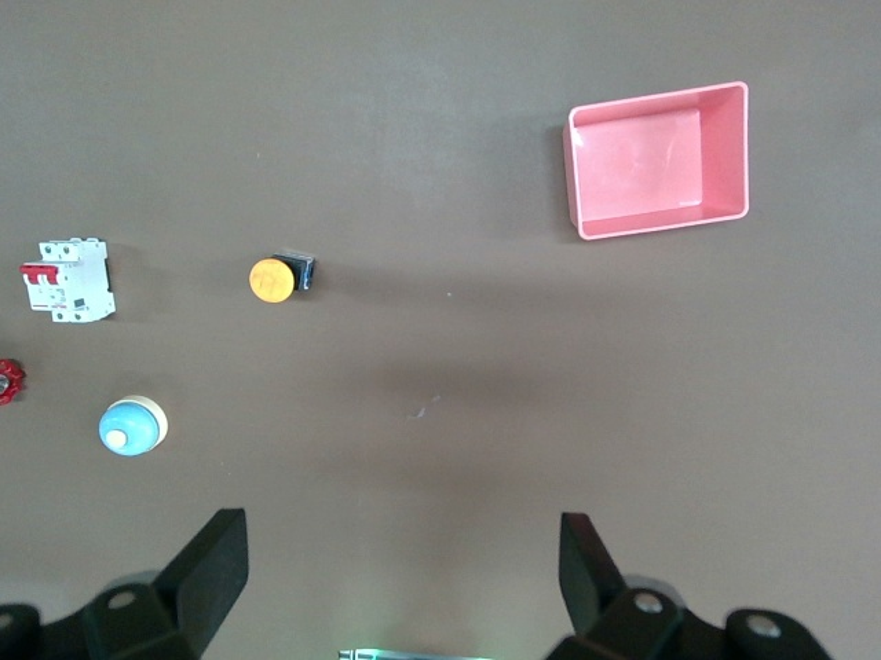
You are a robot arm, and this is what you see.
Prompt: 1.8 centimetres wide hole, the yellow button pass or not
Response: no

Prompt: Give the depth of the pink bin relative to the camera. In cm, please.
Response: 50 centimetres

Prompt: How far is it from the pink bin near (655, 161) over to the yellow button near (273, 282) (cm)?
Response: 37 centimetres

